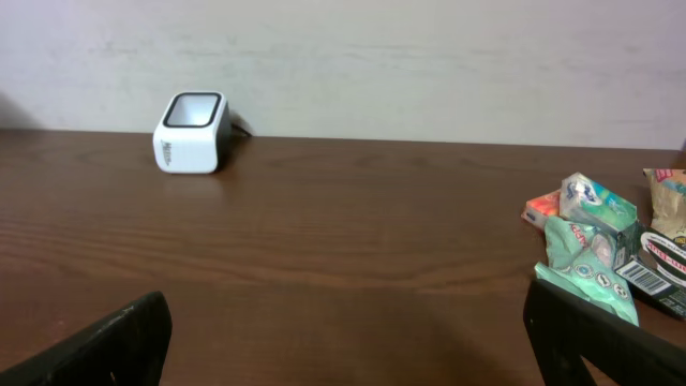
Input: Along the viewing direction, how far away is pixel 334,352? (in cm)
Output: 26.0 centimeters
Input: Distance of pixel 600,143 from the lens? (in cm)
Output: 57.6 centimeters
Input: Is the separation between pixel 140,248 and the camera under 70 centimeters?
Output: yes
